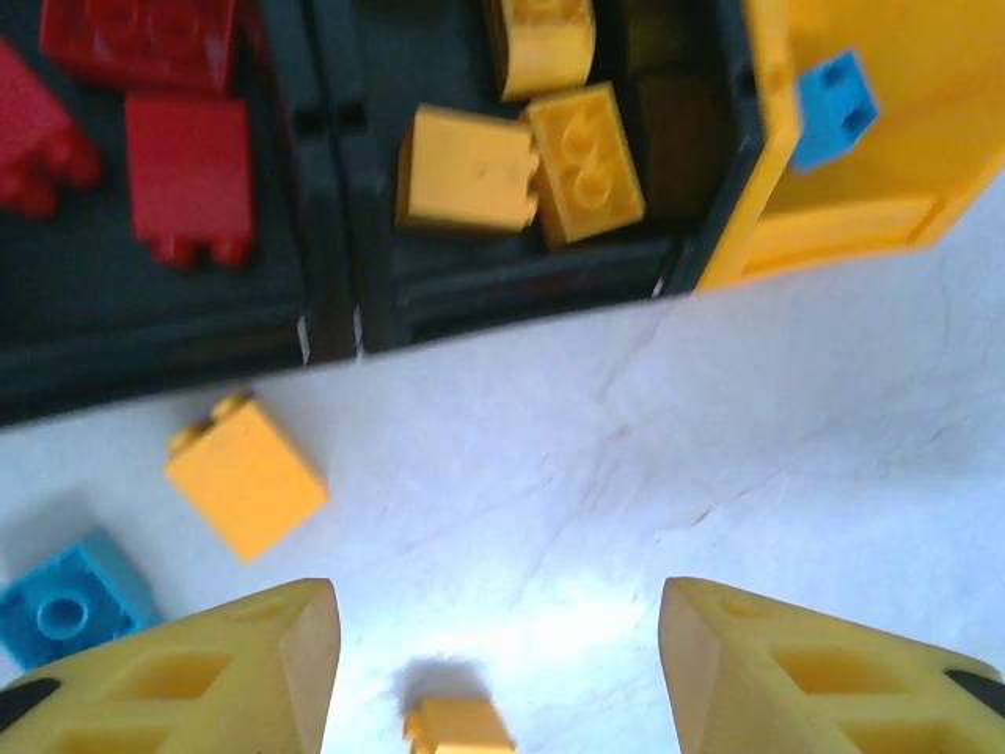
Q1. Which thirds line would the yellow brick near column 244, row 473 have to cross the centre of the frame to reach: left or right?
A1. right

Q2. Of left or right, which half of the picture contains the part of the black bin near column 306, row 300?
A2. left

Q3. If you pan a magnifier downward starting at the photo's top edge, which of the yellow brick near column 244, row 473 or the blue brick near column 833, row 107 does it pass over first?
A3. the blue brick

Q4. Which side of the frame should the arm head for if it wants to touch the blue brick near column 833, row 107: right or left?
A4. right

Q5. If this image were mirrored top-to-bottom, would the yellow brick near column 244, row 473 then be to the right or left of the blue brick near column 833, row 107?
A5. left

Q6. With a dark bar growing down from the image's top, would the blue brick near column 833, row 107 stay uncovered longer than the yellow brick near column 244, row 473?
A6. no

